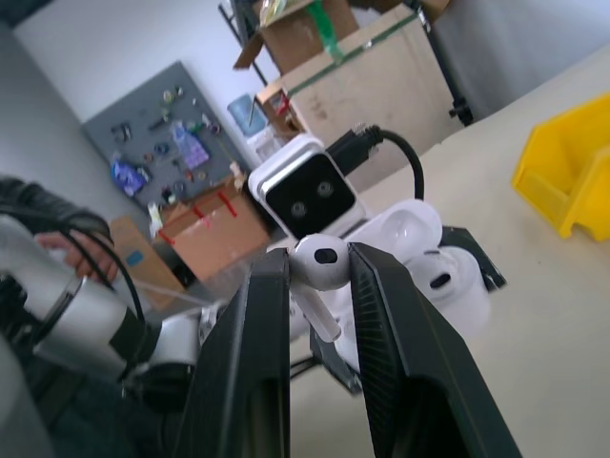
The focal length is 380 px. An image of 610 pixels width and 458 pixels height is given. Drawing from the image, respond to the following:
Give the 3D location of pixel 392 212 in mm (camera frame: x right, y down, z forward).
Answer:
(31, -6, 128)

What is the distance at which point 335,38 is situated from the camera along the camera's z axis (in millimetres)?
967

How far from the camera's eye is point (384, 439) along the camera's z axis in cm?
6.7

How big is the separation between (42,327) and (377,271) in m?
0.29

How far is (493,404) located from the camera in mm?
57

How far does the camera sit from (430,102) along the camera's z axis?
3.353 feet

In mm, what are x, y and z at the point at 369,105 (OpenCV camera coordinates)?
(185, -334, 1010)

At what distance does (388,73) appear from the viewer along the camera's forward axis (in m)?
0.99

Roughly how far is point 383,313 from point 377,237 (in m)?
0.06

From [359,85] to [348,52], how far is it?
8.8 cm

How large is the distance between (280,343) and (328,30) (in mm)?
1042

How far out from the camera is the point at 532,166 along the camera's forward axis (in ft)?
1.26

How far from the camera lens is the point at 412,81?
1005mm

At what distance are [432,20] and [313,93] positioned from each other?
14.81 inches

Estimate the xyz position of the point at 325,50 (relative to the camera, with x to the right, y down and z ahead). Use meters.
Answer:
(0.064, -0.464, 0.969)

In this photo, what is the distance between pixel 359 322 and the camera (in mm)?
84

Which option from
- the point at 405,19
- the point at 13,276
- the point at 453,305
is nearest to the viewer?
the point at 453,305

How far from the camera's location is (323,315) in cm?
12.4

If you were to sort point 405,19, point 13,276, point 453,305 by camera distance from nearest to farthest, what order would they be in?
point 453,305 < point 13,276 < point 405,19

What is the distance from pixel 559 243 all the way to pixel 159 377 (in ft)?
1.19

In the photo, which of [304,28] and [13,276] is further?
[304,28]

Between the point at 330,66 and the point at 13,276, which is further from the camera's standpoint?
the point at 330,66

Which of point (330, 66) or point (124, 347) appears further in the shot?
point (330, 66)
